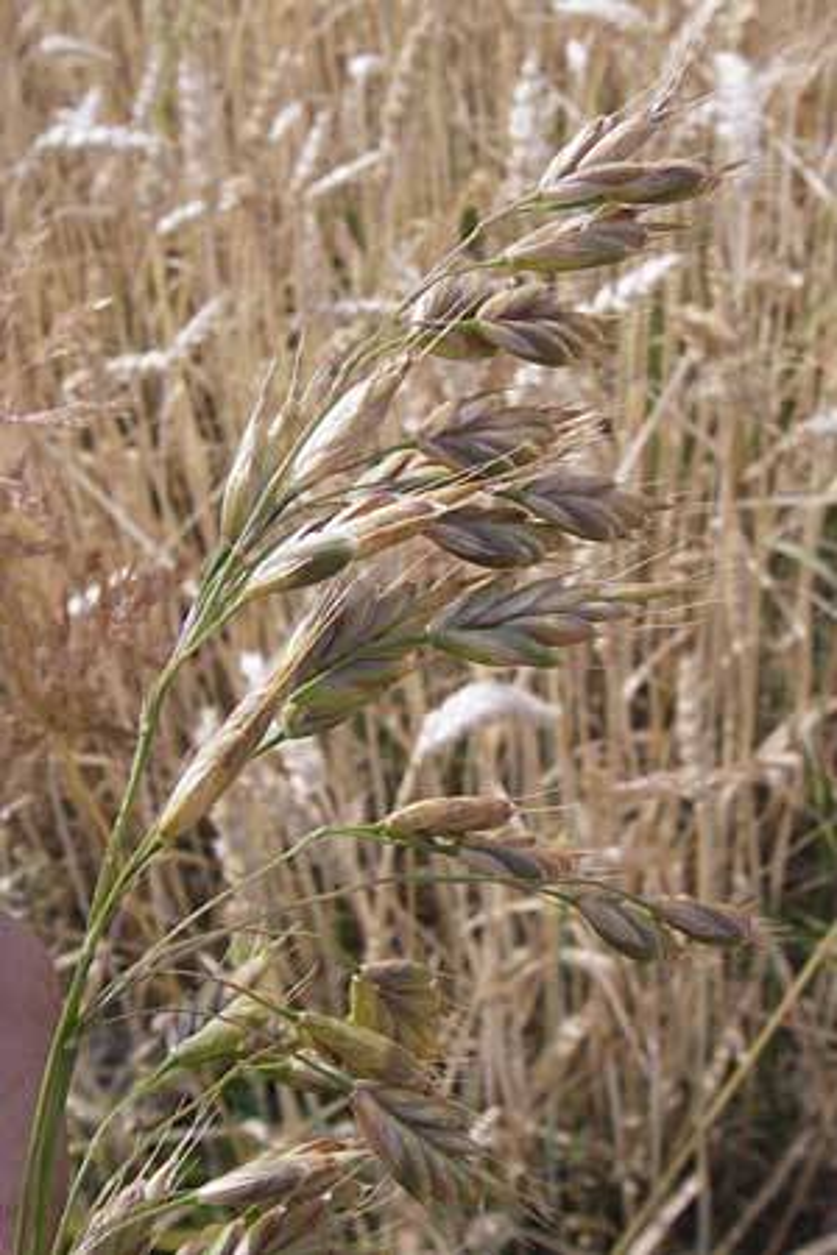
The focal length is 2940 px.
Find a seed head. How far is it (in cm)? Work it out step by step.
Pixel: (520, 623)
Opposite edges: (428, 634), (626, 609)
Apparent span = √((626 − 428)² + (634 − 609)²) = 200 px
Physical span ≈ 1.8 cm
Depth = focal length × physical span ÷ apparent span = 2940 × 1.8 ÷ 200 = 26.5 cm
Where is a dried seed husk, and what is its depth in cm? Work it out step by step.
Pixel: (224, 754)
Opposite edges: (163, 838), (291, 665)
Apparent span = √((291 − 163)² + (838 − 665)²) = 215 px
Physical span ≈ 1.9 cm
Depth = focal length × physical span ÷ apparent span = 2940 × 1.9 ÷ 215 = 26.0 cm
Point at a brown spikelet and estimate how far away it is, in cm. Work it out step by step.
Pixel: (629, 185)
Opposite edges: (539, 196), (718, 177)
Apparent span = √((718 − 539)² + (196 − 177)²) = 180 px
Physical span ≈ 1.6 cm
Depth = focal length × physical span ÷ apparent span = 2940 × 1.6 ÷ 180 = 26.1 cm
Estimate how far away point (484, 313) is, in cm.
26.5
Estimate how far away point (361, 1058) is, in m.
0.26
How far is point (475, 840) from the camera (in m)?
0.26
